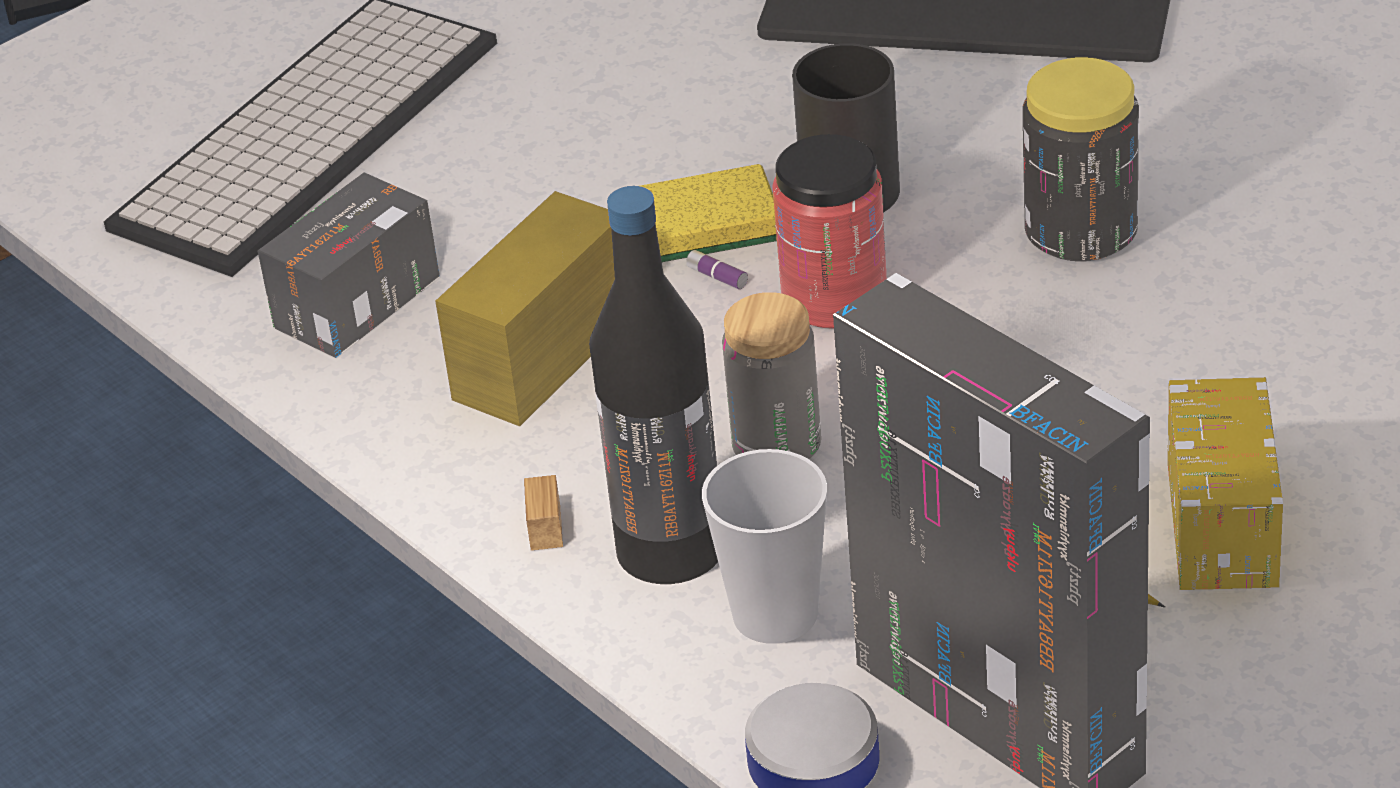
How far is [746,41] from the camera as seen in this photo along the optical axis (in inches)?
108.86

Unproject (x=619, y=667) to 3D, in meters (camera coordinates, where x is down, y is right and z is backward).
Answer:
(0.183, -0.054, -2.206)

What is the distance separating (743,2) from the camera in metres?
2.811

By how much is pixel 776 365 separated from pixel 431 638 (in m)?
0.985

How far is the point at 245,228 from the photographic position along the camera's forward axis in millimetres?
2590

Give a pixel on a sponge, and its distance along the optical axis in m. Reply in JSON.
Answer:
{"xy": [713, 212], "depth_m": 2.544}

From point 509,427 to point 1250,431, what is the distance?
542mm

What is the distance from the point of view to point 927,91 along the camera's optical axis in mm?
2689

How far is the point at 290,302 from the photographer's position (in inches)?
97.61

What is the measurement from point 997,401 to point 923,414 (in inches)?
2.69

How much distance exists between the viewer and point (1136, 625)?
2001 millimetres

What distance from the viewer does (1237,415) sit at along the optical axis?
223.5cm

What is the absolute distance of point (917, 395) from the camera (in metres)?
1.973

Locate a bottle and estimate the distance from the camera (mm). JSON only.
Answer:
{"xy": [652, 406], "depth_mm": 2162}

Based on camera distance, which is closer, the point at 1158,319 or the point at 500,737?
the point at 1158,319

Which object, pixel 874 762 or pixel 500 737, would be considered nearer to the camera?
pixel 874 762

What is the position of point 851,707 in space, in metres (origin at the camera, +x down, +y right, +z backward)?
(0.201, 0.097, -2.112)

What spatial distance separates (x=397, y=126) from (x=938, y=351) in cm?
85.5

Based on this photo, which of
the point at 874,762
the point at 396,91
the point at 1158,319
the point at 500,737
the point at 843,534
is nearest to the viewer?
the point at 874,762
